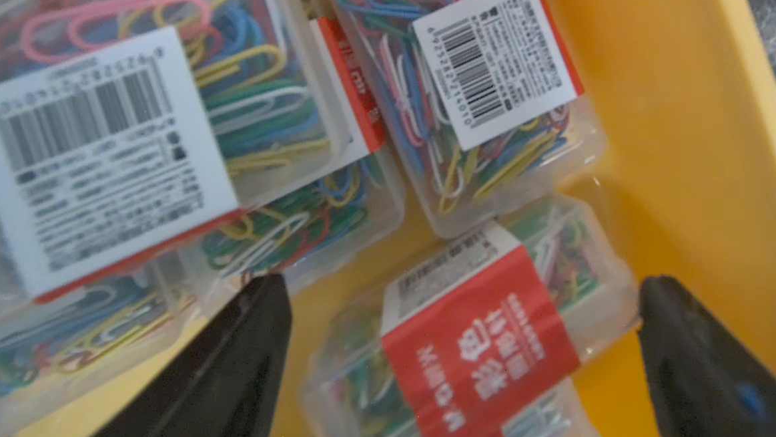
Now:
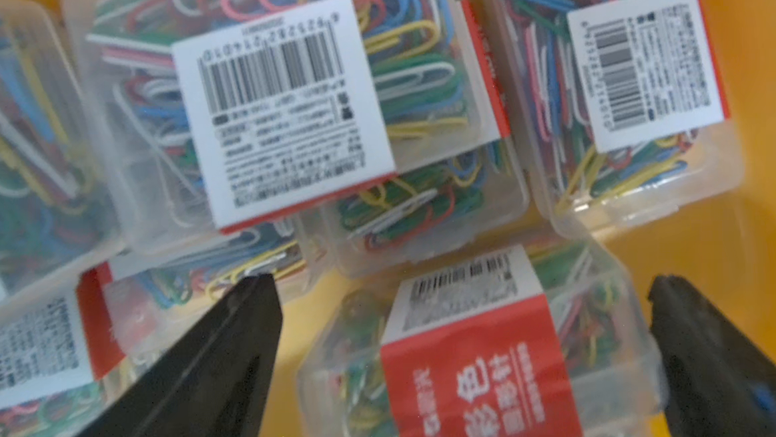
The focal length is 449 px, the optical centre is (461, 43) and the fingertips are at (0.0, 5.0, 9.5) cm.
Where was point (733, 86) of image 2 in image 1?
[582, 63]
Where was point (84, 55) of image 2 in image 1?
out of view
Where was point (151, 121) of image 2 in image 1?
out of view
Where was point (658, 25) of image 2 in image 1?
[501, 19]
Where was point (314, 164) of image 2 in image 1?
[144, 212]
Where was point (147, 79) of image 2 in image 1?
out of view
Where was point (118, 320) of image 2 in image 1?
out of view
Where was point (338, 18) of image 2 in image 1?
[162, 52]
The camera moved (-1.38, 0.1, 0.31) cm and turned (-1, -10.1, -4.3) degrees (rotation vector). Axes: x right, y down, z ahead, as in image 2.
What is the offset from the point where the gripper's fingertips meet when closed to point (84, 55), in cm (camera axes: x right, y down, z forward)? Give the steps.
Match in image 1: out of view, so can't triangulate
Estimated depth ~ 8.0 cm
Right of the camera = (x - centre x) * depth / focal length = (84 - 461) * 8.0 / 449 = -6.7 cm
Down from the camera = (y - centre y) * depth / focal length = (55 - 43) * 8.0 / 449 = 0.2 cm
Offset = (right, down, depth) - fingertips = (-6.7, 0.2, 8.0) - (0.0, 5.0, 9.5) = (-6.7, -4.8, -1.5) cm
Between the fingers? no
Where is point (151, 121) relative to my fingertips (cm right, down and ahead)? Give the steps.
Match in image 1: out of view, so can't triangulate
Estimated depth ~ 8.2 cm
Right of the camera = (x - centre x) * depth / focal length = (151 - 461) * 8.2 / 449 = -5.7 cm
Down from the camera = (y - centre y) * depth / focal length = (121 - 43) * 8.2 / 449 = 1.4 cm
Offset = (right, down, depth) - fingertips = (-5.7, 1.4, 8.2) - (0.0, 5.0, 9.5) = (-5.7, -3.6, -1.3) cm
Between the fingers? no
